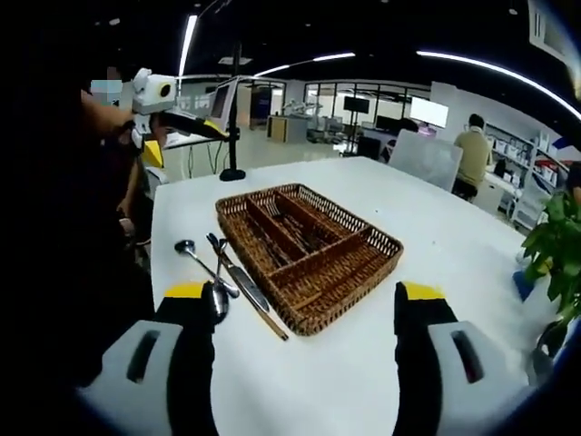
Input: Which object has the greater depth, the knife near (244, 282) or the black stand near (234, 173)?
Output: The black stand is further.
Input: how far away is the point at (457, 242) from the camera in this shot
(Unit: millimetres)
Output: Estimated at 416 mm.
Input: What's the distance to the brown wicker cutlery basket near (392, 245) from the camera position in millimetres?
Output: Roughly 353 mm from the viewpoint.
Input: Need to know if the point at (208, 187) is further from the camera than the point at (242, 297).
Output: Yes.
Input: Estimate the distance between the camera and the point at (166, 224). (Unit: millimetres)
Output: It's about 398 mm away.
Input: Camera-to-point at (458, 207) range in millimetres?
Output: 633 mm or so.
